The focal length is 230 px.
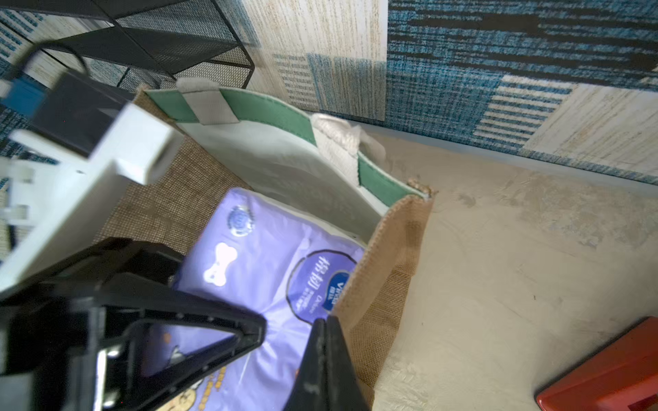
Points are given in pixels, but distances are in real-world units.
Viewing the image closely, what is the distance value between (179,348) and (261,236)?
0.069 meters

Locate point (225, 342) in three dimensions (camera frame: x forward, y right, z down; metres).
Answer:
(0.128, -0.055, 0.072)

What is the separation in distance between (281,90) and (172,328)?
1.409ft

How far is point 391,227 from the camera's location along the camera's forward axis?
4.68 inches

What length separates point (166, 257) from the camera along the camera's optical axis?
14.7cm

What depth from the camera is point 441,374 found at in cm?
27.4

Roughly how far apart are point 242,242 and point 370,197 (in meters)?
0.086

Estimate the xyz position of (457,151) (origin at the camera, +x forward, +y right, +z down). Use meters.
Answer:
(0.360, 0.206, -0.075)

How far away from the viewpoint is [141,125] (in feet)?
0.379

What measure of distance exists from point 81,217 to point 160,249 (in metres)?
0.045

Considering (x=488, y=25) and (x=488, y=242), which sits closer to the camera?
(x=488, y=25)

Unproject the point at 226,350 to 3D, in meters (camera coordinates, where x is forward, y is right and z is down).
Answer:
(0.124, -0.053, 0.074)

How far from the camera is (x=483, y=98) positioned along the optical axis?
30.7 cm

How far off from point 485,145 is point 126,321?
45.8 centimetres

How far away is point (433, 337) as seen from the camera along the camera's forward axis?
28.8 centimetres

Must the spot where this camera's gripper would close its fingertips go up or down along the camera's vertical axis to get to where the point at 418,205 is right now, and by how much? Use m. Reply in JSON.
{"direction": "up", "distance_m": 0.050}

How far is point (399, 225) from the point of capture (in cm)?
12.6

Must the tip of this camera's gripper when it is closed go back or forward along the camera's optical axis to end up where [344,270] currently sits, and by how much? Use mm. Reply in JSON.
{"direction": "forward", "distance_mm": 41}

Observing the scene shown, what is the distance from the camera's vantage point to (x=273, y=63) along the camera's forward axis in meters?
0.410

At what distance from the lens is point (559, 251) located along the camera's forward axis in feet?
0.942

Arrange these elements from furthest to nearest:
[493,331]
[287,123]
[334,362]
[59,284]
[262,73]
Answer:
[262,73], [493,331], [287,123], [59,284], [334,362]

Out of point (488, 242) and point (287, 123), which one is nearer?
point (287, 123)

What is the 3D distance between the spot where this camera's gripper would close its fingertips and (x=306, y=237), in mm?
54

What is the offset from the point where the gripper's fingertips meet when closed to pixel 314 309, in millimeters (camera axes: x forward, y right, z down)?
(37, -7, 6)

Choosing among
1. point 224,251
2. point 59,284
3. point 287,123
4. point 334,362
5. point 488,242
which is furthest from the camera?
point 488,242

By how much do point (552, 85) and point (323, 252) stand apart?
32.4cm

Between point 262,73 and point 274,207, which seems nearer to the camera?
point 274,207
